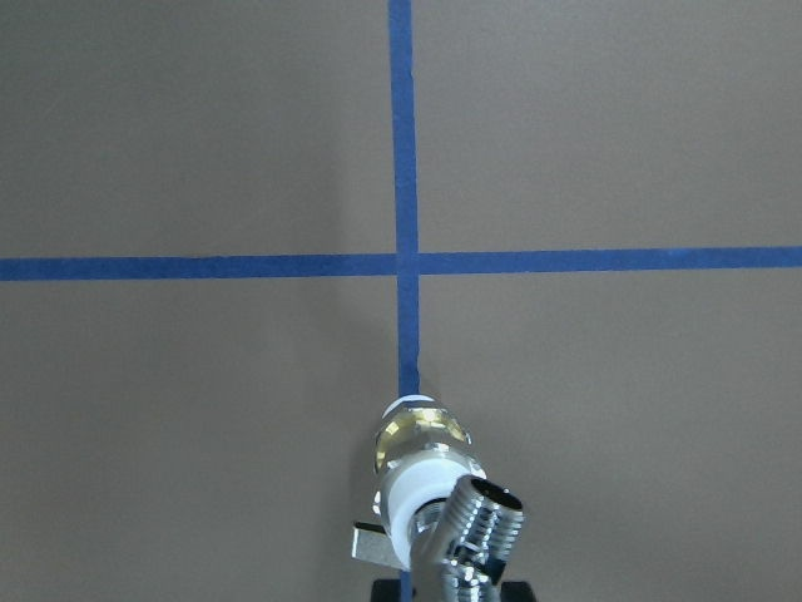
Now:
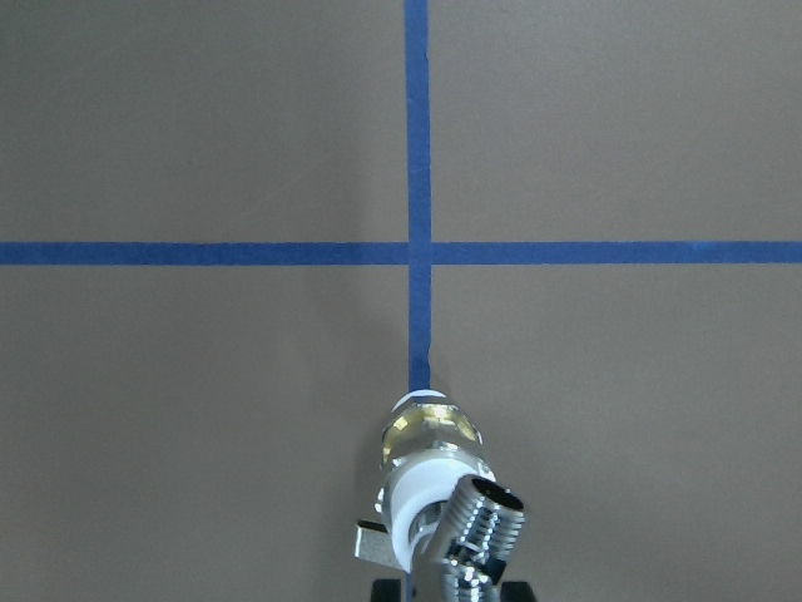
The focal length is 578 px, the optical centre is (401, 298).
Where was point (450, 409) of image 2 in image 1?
[440, 412]
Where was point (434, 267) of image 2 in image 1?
[421, 277]
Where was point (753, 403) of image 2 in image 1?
[728, 401]
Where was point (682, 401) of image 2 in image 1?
[660, 401]
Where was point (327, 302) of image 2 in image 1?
[319, 313]
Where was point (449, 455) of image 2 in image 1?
[441, 456]
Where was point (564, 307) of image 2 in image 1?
[547, 314]
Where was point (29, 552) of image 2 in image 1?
[30, 561]
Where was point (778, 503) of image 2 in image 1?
[753, 496]
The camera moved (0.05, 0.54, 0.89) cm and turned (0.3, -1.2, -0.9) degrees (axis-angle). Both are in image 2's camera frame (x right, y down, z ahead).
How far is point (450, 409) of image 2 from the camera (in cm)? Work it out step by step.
Match in image 1: (440, 412)
Lens distortion: small
With the camera's turn undone = (440, 412) rotated by (-0.3, 1.2, 0.9) degrees = (450, 416)
Shift in y = 416 - 409 = 7 px, too small to triangulate
Estimated depth ≈ 24.6 cm
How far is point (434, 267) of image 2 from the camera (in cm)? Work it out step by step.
Match in image 1: (421, 277)
Lens distortion: small
With the camera's turn undone = (421, 277) rotated by (-0.3, 1.2, 0.9) degrees = (433, 280)
Shift in y = 280 - 267 = 13 px
Pixels from centre = 280 - 298 = -18 px
Depth = (focal length × move down - pixels from centre × move ahead) / shift = (578 × 0.54 - (-18) × 0.89) / 13 = (312.12 - (-16.02)) / 13 = 328.14 / 13 = 25.2 cm
